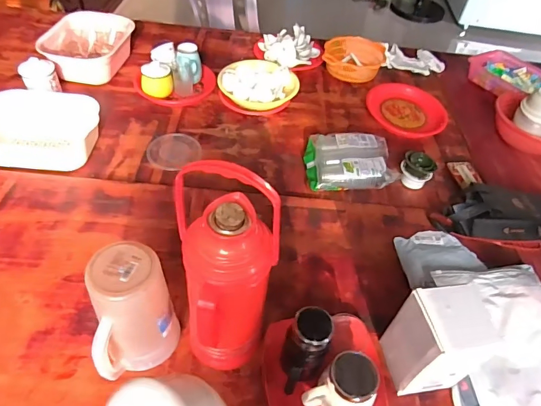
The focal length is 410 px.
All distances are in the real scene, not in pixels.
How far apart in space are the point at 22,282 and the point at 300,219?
606 millimetres

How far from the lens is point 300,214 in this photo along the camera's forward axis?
3.234 ft

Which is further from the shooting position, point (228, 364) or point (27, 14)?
point (27, 14)

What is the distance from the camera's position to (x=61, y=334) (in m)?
0.757

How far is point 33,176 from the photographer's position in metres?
1.028

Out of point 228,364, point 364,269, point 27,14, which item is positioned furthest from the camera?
point 27,14

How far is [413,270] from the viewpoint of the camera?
89.7 centimetres

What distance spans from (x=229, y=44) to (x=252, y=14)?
474 mm

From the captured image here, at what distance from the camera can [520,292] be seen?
2.680 ft

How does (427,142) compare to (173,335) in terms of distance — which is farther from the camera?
(427,142)

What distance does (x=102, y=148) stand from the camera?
1.131 metres

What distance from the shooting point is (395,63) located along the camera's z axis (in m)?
1.541

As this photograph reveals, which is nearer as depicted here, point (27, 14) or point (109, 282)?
point (109, 282)

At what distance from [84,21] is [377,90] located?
971mm

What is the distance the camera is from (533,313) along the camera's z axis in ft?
2.587

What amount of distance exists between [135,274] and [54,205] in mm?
483

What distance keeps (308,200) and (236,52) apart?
0.735 meters

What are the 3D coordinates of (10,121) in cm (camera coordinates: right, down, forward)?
(-65.2, -20.4, 102.6)

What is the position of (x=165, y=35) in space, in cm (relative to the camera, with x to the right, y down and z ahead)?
(-40.9, -64.8, 158.4)

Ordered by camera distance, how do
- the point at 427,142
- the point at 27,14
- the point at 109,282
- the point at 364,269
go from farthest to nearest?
the point at 27,14
the point at 427,142
the point at 364,269
the point at 109,282

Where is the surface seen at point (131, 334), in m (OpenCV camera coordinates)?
(-0.221, 0.209, 0.651)

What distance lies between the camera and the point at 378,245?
94.9 centimetres

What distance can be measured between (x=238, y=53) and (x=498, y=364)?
1.234 metres
